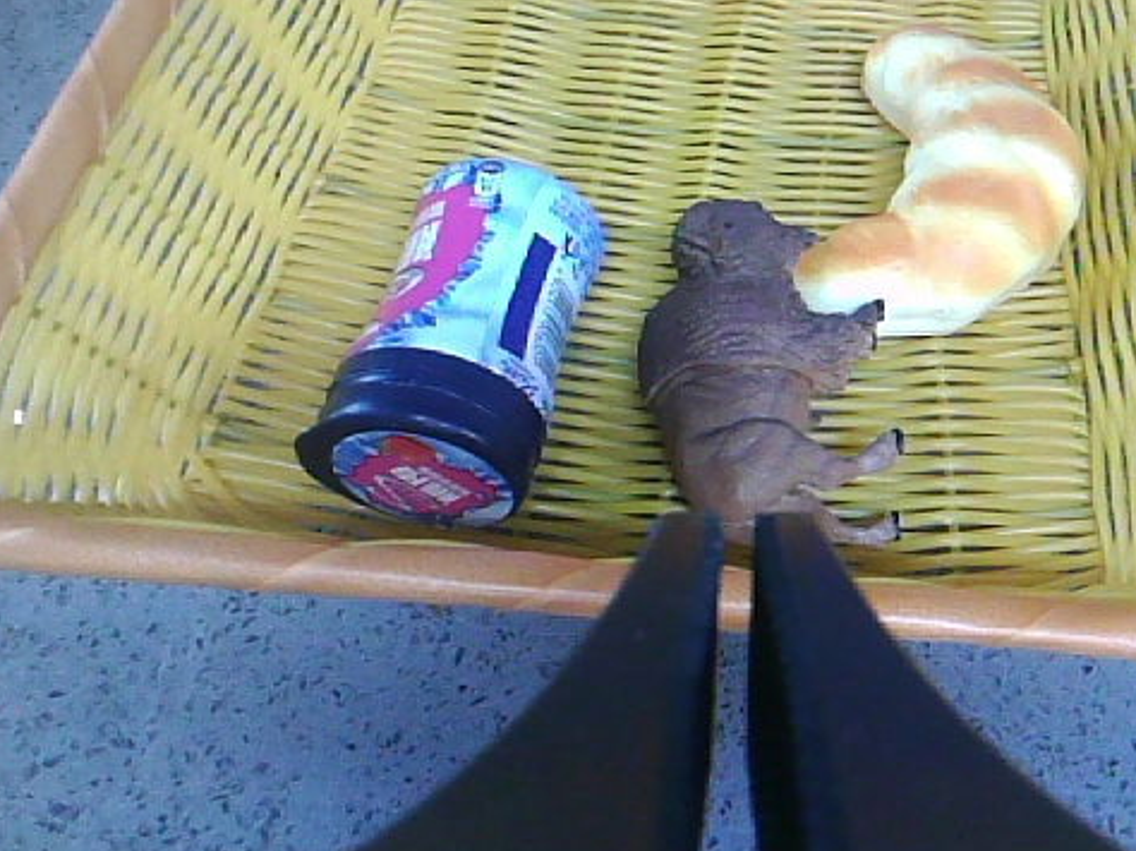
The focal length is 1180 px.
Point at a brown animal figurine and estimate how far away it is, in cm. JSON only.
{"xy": [734, 358], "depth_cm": 28.2}
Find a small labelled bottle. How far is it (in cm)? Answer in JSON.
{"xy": [425, 435], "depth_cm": 24.2}
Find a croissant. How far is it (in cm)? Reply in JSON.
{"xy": [986, 207], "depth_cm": 30.4}
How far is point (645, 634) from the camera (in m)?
0.088
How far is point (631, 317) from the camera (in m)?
0.320
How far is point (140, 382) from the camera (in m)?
0.265
